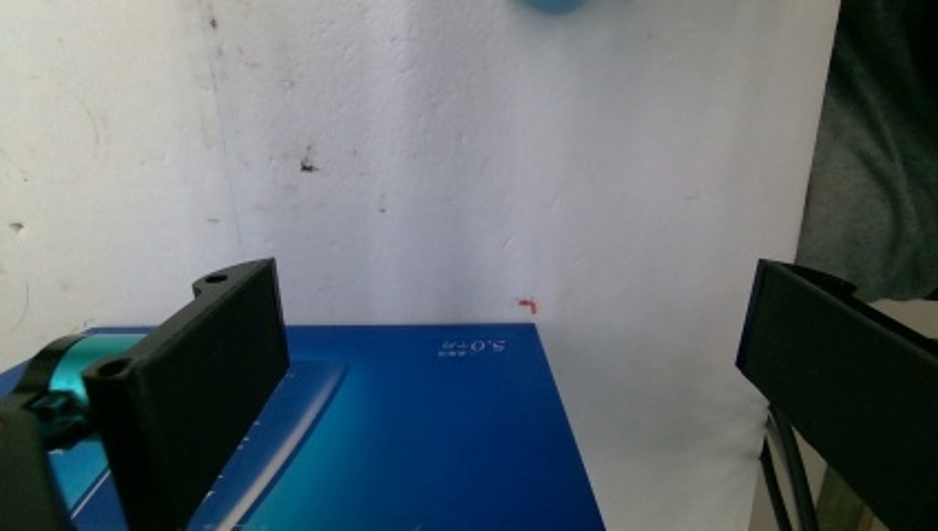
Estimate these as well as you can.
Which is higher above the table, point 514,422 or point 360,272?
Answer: point 514,422
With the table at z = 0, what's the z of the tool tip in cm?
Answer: 13.6 cm
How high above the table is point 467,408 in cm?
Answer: 7.7 cm
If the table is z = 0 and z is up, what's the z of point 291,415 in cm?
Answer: 8.1 cm
